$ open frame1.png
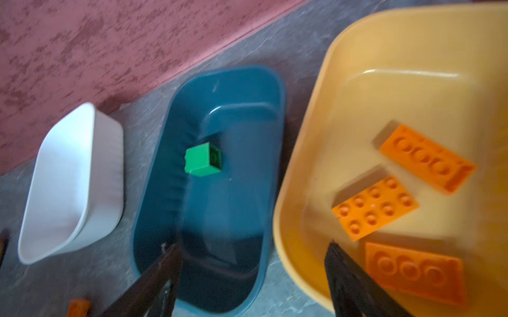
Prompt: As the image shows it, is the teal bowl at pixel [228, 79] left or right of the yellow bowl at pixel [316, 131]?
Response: left

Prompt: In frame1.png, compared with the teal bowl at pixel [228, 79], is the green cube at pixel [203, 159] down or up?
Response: down

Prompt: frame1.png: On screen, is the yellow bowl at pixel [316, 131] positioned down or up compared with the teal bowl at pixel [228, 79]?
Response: down

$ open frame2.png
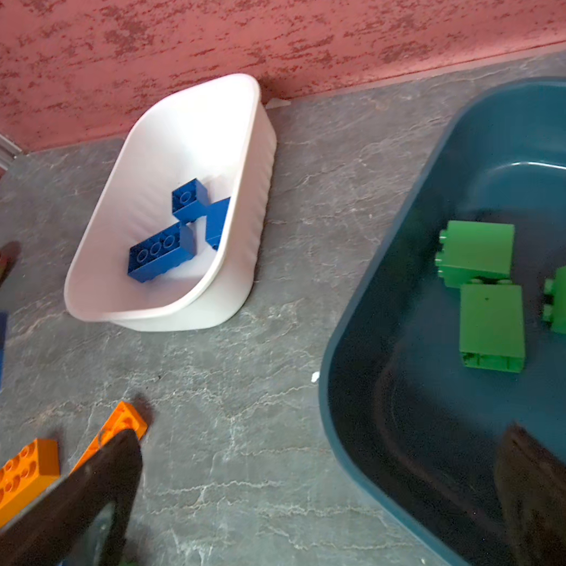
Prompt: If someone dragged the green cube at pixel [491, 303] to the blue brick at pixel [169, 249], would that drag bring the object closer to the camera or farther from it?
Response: farther

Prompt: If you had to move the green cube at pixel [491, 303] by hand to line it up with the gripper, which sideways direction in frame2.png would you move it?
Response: left

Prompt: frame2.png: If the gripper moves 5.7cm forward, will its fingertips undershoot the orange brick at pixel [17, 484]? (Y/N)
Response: Y

